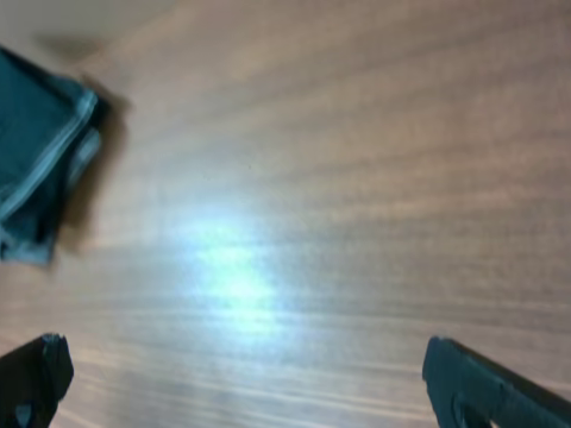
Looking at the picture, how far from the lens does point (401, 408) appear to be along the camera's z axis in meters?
0.291

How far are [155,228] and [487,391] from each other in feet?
1.437

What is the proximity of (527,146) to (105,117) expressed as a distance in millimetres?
556

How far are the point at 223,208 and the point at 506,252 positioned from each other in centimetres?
26.5

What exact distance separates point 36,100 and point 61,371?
0.565 meters

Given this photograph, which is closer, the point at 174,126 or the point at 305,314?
the point at 305,314

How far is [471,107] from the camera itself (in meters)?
0.332

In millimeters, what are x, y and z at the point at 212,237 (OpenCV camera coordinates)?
(-81, 26, 420)

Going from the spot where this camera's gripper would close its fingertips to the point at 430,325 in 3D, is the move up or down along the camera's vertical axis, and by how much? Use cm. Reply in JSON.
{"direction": "down", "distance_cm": 4.9}

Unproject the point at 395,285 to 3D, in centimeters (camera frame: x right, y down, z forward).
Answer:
(8.7, 5.7, 31.8)

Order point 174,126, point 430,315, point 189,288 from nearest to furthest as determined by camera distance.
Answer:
point 430,315
point 189,288
point 174,126

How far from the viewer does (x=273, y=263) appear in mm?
375

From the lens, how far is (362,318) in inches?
12.69

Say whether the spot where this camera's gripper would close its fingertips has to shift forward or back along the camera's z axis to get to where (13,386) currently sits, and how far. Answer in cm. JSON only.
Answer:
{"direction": "back", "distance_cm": 2.6}

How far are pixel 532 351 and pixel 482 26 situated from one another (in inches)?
10.42

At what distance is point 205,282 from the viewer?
0.406 m

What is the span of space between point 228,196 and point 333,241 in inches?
5.34

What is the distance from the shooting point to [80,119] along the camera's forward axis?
0.533 m

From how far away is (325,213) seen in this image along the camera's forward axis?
0.365m

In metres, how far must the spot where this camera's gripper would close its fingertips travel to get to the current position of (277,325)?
0.269

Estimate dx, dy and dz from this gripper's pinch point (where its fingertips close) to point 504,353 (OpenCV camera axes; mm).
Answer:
(157, 60, 179)

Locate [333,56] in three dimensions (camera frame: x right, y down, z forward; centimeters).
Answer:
(5.0, -16.7, 41.4)

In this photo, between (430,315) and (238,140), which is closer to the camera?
(430,315)

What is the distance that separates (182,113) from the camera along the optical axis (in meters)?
0.504

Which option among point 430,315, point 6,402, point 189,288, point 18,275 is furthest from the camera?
point 18,275

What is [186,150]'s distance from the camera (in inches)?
18.94

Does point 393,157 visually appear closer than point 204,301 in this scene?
Yes
